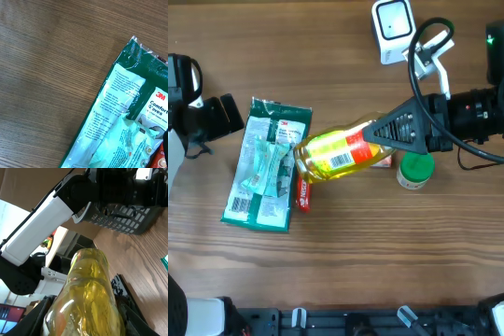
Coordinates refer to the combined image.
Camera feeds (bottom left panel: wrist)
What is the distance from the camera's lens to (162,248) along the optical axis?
0.519 metres

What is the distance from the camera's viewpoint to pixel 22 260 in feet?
1.069

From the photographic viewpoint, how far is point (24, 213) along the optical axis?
7.475ft

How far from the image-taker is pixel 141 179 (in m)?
0.317

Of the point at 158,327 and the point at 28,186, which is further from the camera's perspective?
the point at 28,186

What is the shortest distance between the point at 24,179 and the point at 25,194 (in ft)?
0.237

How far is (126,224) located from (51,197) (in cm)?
37.4

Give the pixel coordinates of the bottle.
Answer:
(87,291)

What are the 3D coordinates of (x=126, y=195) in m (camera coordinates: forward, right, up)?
(0.311, 0.088, 0.116)

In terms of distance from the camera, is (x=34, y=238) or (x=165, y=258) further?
(x=165, y=258)

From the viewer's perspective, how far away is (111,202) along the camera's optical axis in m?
0.316

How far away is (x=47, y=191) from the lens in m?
0.788

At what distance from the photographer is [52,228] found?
30.8cm

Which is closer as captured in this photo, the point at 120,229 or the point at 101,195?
the point at 101,195

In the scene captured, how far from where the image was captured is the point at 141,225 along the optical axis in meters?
0.602

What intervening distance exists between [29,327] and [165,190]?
343mm

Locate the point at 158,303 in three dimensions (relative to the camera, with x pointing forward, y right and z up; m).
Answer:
(0.471, 0.232, -0.159)

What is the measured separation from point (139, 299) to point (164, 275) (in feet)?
0.402
